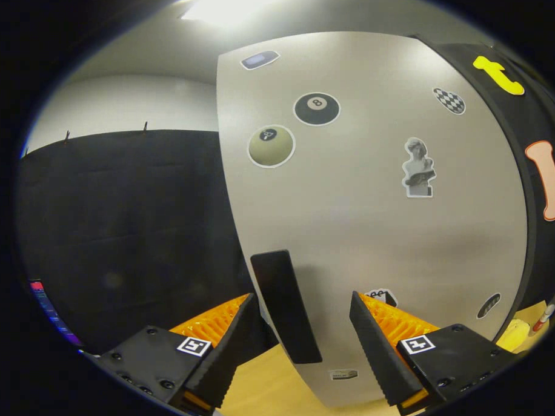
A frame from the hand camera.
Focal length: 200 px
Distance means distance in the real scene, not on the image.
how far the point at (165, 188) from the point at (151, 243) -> 28.8 cm
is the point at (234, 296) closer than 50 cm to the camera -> no
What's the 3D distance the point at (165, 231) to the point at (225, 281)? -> 37.2 cm
